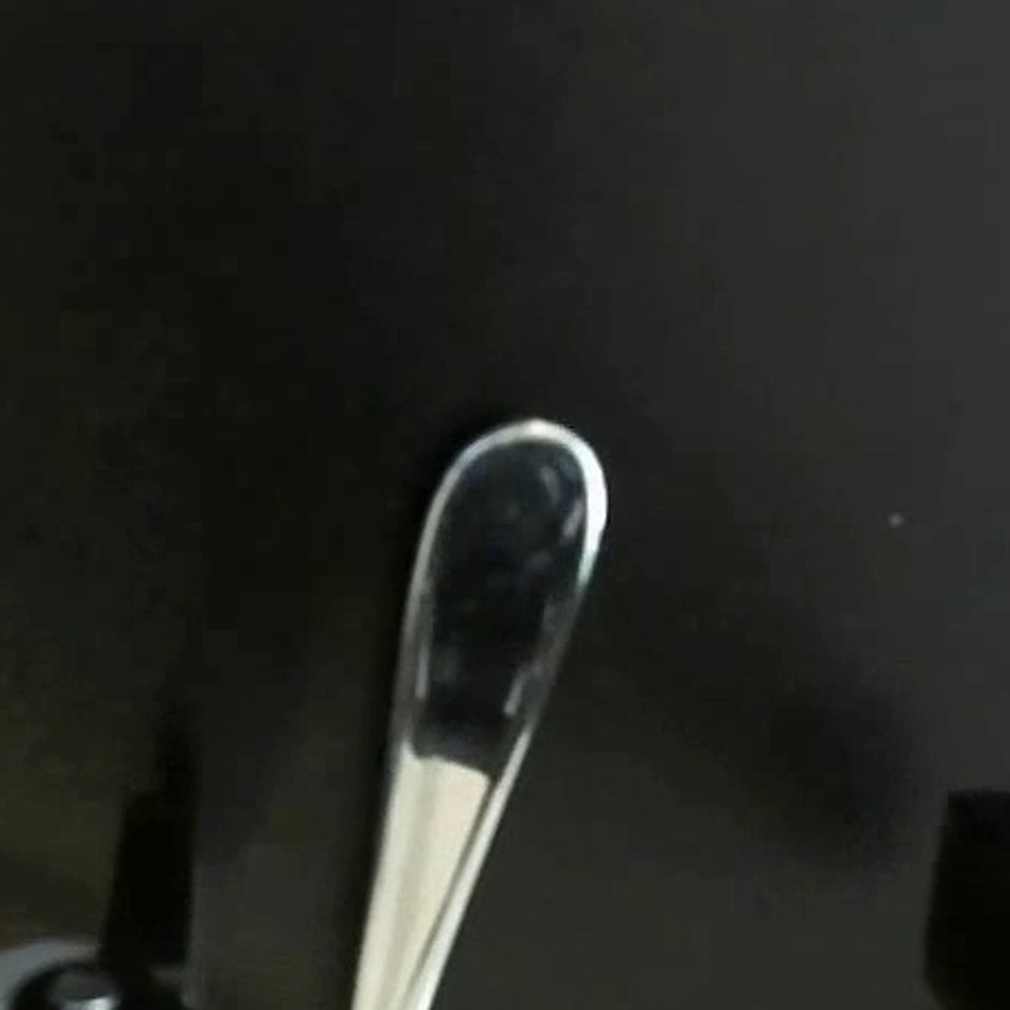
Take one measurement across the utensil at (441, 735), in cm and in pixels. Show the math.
True span ≈ 6.2 cm
Edges: (355, 978), (552, 424)
Span in the image = √((552 − 355)² + (978 − 424)²) = 588 px
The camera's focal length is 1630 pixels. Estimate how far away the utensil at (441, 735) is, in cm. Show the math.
Distance = focal length × true span / span in the image = 1630 × 6.2 / 588 = 17.2 cm
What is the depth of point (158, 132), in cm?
14.2
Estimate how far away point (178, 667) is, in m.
0.161
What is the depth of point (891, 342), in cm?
15.4
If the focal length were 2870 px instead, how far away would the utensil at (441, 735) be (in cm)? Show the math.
Distance = focal length × true span / span in the image = 2870 × 6.2 / 588 = 30.3 cm
